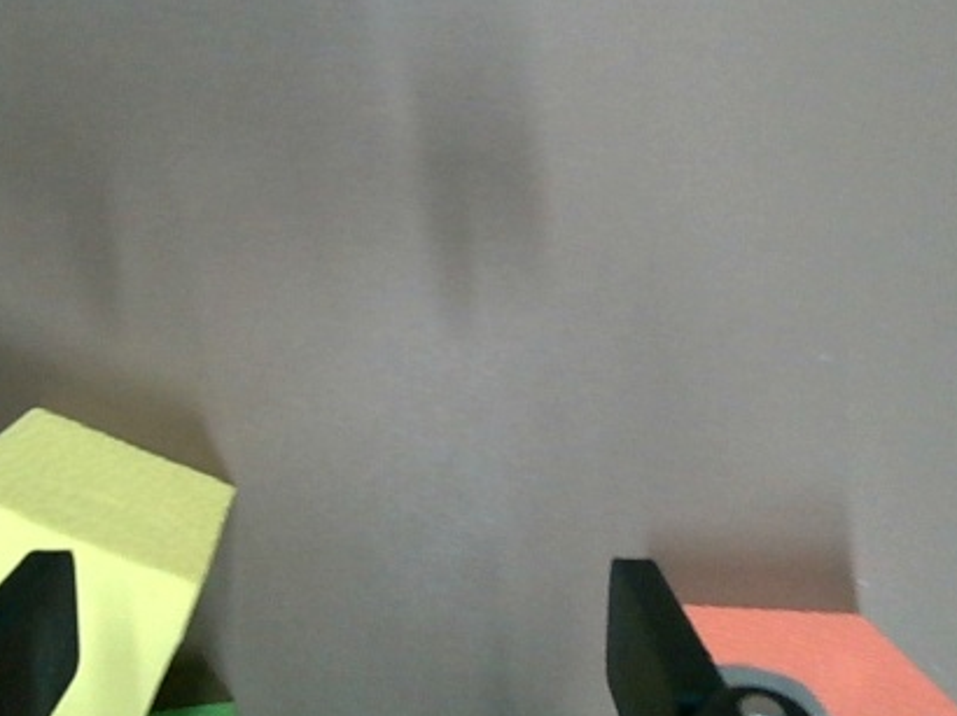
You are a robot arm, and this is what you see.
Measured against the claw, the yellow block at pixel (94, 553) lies left.
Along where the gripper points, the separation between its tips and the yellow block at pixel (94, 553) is 0.023 m.
